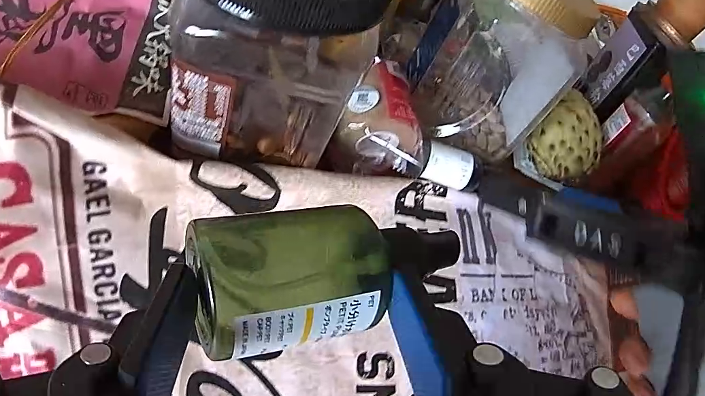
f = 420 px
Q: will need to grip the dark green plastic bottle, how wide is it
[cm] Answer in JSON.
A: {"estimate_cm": 5.2}
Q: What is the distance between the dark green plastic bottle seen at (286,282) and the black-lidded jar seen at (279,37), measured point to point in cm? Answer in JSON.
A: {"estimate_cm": 8.7}
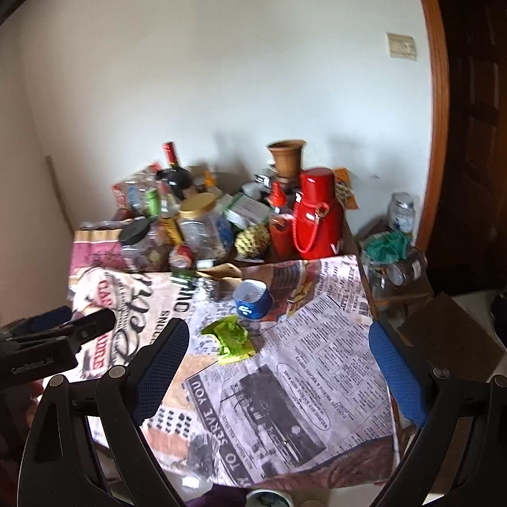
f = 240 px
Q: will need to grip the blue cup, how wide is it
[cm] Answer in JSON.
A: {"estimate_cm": 6.6}
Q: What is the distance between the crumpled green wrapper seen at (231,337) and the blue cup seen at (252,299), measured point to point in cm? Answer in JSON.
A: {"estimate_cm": 7.7}
